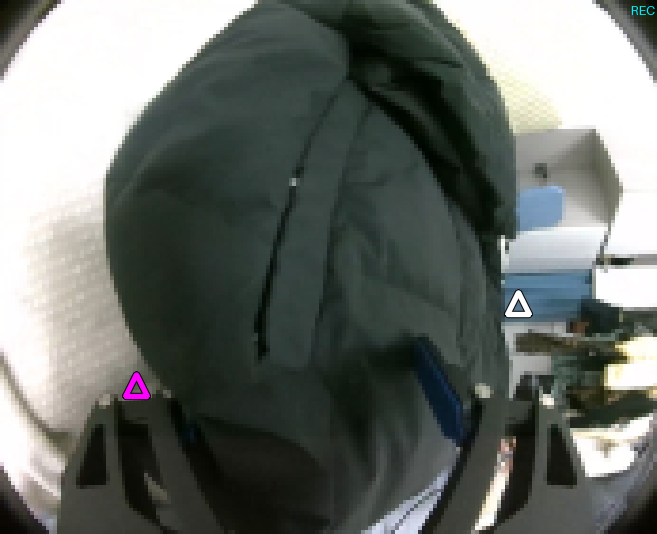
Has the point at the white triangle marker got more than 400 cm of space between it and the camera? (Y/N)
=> N
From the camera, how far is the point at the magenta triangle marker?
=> around 8 cm
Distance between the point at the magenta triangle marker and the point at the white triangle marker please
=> around 221 cm
